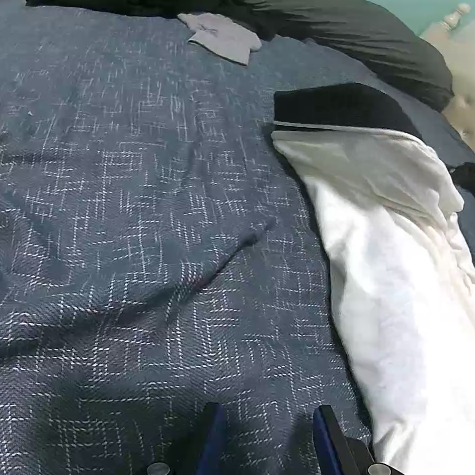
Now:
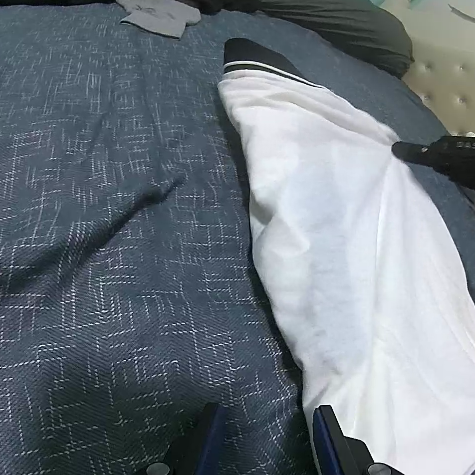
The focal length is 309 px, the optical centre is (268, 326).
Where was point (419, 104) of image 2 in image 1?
[459, 142]
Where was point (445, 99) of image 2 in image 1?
out of view
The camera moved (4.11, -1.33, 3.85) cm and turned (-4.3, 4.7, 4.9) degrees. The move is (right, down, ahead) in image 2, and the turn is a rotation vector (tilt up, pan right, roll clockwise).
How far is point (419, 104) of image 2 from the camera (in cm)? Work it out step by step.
Match in image 1: (459, 142)
Lens distortion: too large to triangulate
Depth ≈ 69.7 cm
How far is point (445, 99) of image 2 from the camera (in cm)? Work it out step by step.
Match in image 1: out of view, so can't triangulate
Depth ≈ 78.3 cm
